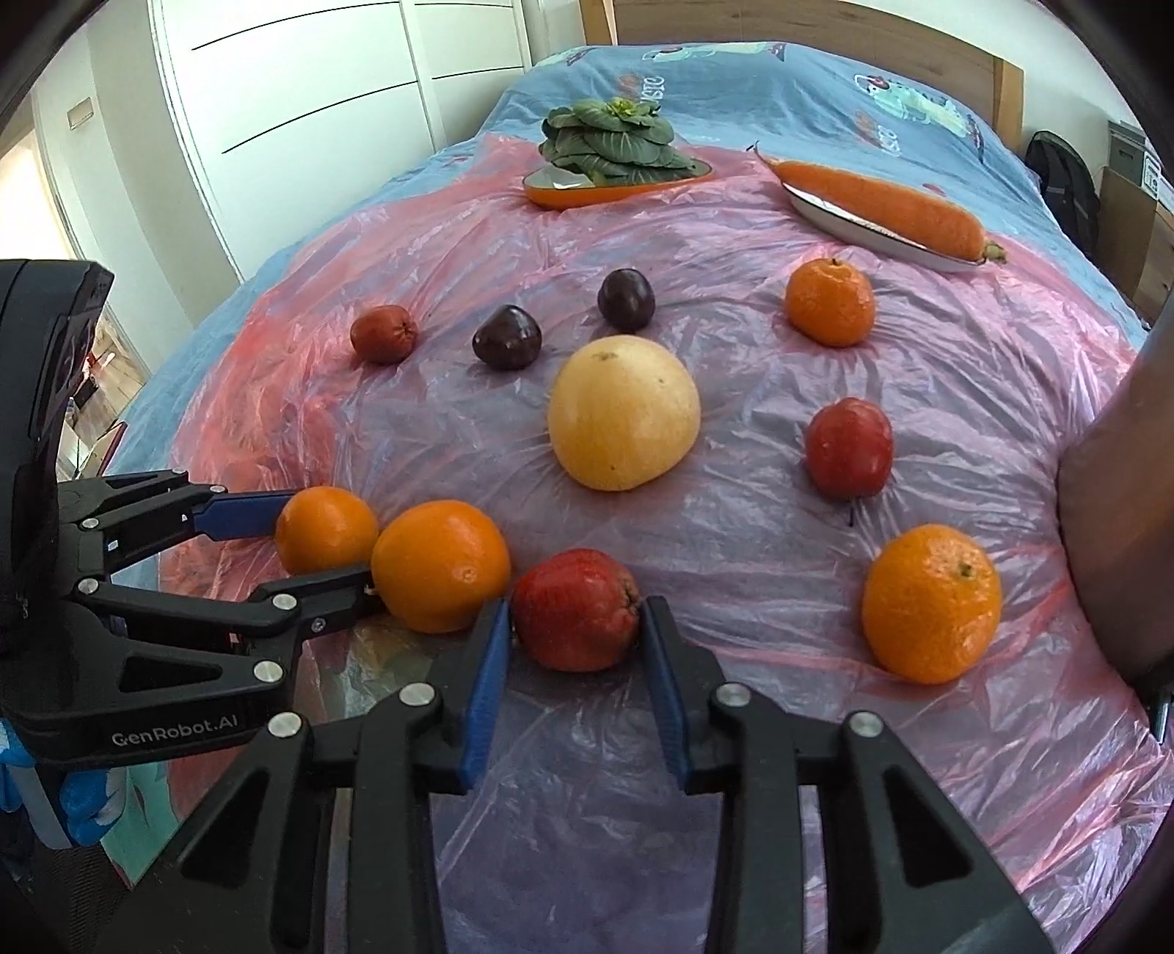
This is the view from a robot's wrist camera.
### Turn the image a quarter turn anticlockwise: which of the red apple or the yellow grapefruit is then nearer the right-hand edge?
the red apple

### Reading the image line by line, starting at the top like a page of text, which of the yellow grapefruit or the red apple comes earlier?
the yellow grapefruit

